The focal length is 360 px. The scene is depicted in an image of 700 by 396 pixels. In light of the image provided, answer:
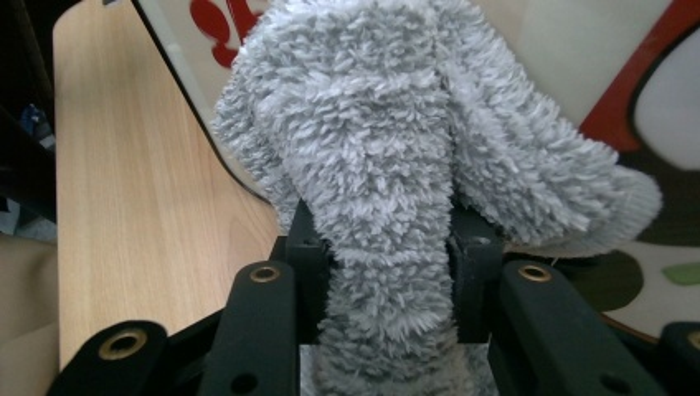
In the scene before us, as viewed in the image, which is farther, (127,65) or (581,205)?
(127,65)

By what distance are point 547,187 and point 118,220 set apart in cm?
25.5

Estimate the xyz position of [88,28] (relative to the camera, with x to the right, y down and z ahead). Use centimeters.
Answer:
(-24.9, -16.2, 34.0)

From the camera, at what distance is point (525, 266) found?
0.074m

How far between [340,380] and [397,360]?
0.044 ft

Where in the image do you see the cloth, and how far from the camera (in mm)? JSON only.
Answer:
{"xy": [388, 165], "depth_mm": 77}

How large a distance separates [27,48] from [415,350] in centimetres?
37.2

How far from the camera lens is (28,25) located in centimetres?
27.9

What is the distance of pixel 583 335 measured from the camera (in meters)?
0.055

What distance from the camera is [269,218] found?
0.675 feet

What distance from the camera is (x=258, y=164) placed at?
9.6cm

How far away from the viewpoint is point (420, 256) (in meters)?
0.077

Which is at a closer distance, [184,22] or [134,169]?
[184,22]

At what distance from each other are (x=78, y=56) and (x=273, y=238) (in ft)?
0.940

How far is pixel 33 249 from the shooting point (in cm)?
25.5

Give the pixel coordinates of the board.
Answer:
[578, 75]

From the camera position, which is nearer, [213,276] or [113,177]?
[213,276]

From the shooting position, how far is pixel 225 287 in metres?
0.197

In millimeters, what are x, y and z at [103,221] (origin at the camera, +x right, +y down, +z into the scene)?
(-166, 16, 241)
